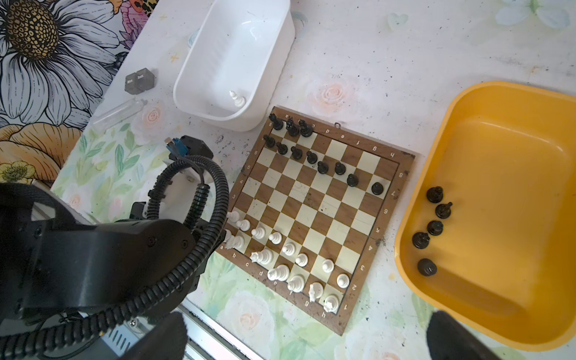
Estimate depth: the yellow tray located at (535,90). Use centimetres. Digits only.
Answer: 25.1
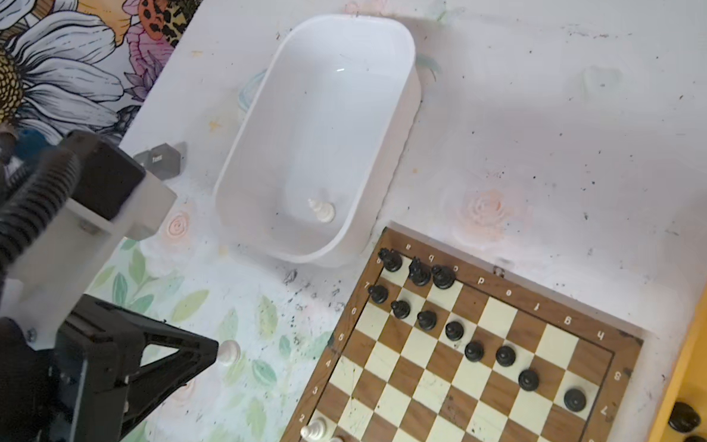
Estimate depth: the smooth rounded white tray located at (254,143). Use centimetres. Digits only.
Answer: 46.2
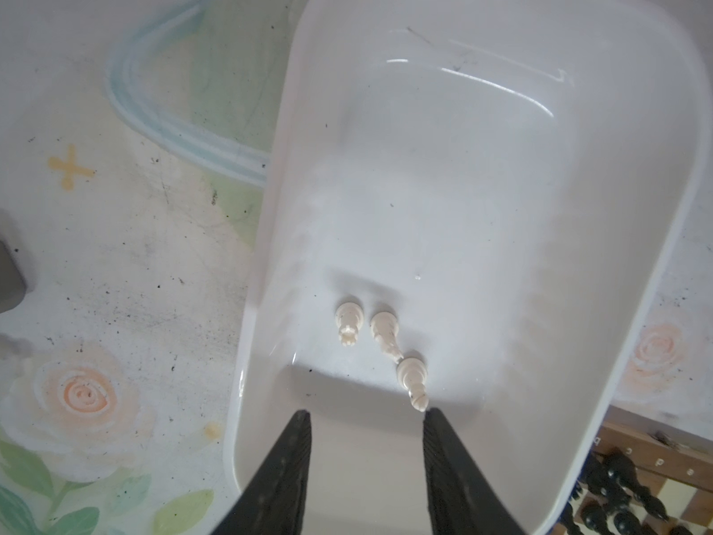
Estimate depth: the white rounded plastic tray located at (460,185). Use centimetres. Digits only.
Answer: 17.2
